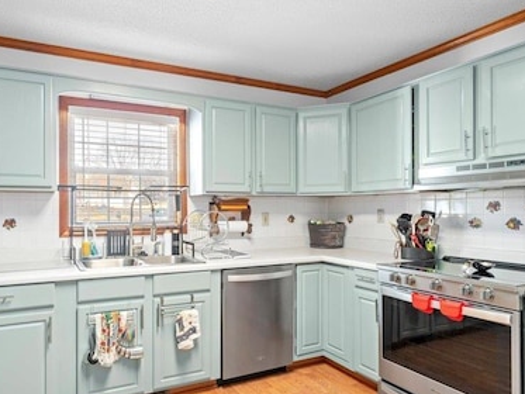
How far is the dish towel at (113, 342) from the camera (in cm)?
241.0
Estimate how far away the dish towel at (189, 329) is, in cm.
263.7
